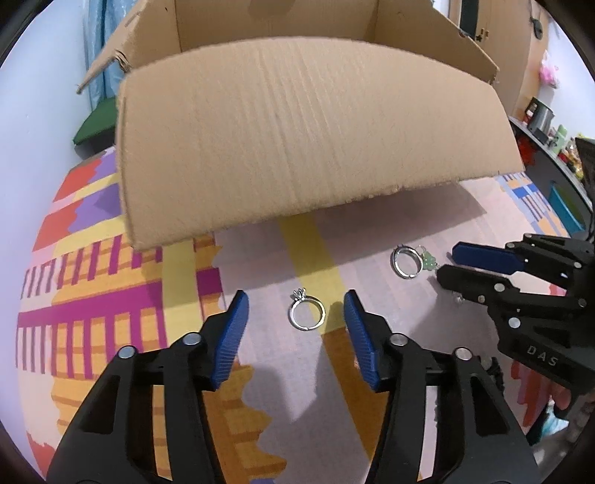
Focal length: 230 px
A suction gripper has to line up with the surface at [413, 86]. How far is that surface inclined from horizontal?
about 38°

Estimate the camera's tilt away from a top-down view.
about 35°

